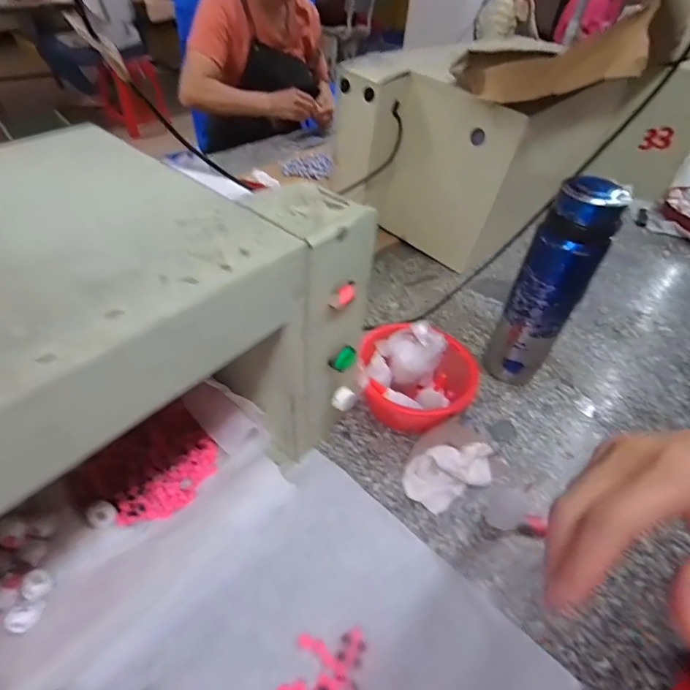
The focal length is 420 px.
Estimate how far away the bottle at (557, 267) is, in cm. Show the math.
Edges: (604, 178), (499, 380)
True size ~ 28.7 cm
Size in pixels = sqrt((604 - 499)**2 + (380 - 178)**2) = 228 px
Depth = focal length * true size / size in pixels = 420 * 28.7 / 228 = 52.9 cm
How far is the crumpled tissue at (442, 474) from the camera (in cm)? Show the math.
Edges: (407, 497), (491, 447)
True size ~ 11.1 cm
Size in pixels = sqrt((491 - 407)**2 + (497 - 447)**2) = 98 px
Depth = focal length * true size / size in pixels = 420 * 11.1 / 98 = 47.6 cm
